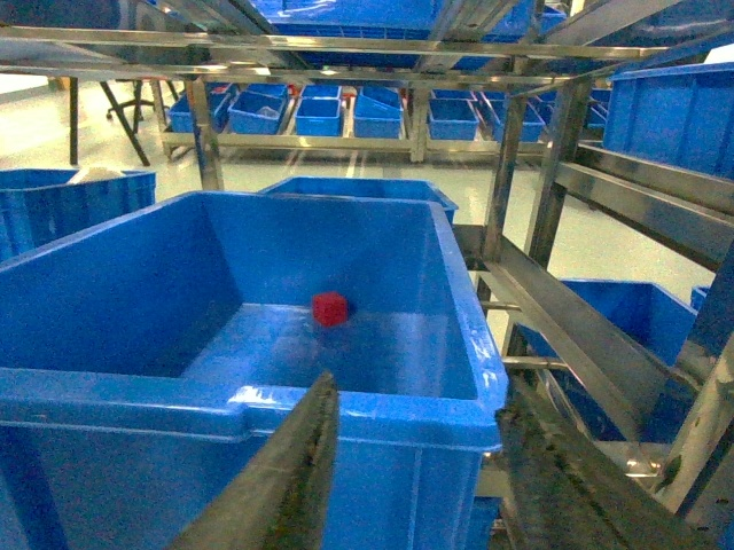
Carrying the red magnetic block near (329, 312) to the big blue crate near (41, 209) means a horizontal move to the left in the frame.
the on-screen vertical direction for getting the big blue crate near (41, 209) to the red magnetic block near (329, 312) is down
